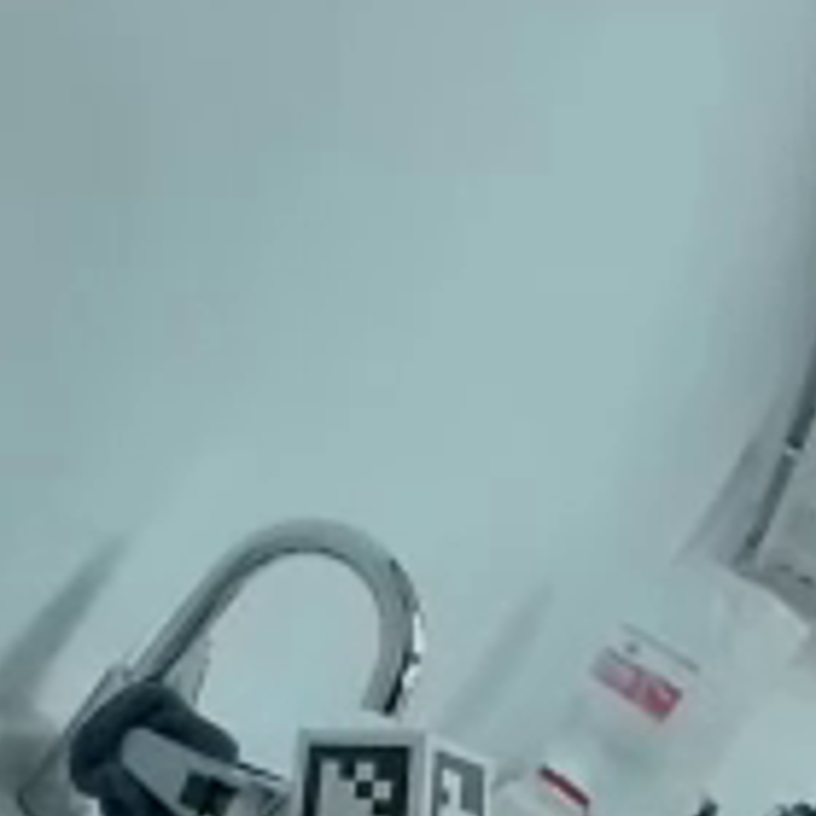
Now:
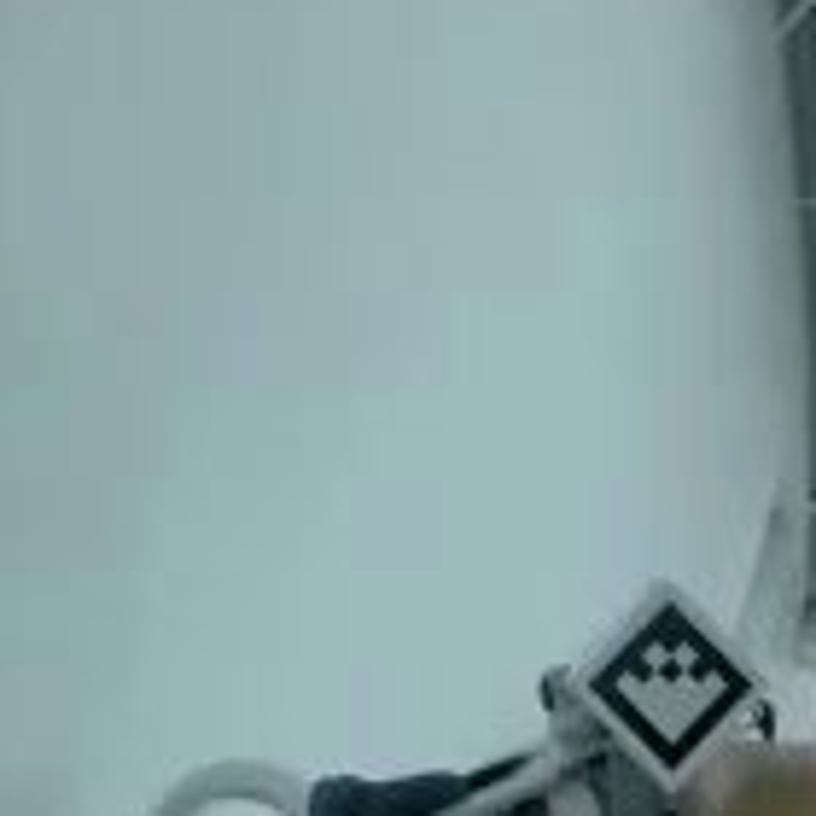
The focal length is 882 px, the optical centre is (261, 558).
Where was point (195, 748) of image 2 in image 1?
[266, 506]
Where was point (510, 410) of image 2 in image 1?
[578, 271]
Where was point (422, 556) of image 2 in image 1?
[471, 385]
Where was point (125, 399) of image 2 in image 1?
[287, 161]
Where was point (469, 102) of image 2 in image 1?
out of view
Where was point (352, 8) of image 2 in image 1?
out of view
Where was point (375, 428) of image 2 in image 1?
[472, 252]
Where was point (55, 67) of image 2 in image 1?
out of view
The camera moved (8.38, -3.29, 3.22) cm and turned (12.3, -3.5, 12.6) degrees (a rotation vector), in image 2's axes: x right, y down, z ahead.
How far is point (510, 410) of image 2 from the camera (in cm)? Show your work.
Same point in image 1: (578, 271)
Lens distortion: too large to triangulate
Estimated depth ≈ 90.0 cm
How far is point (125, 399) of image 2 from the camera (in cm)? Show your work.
Same point in image 1: (287, 161)
Lens distortion: too large to triangulate
Estimated depth ≈ 49.1 cm
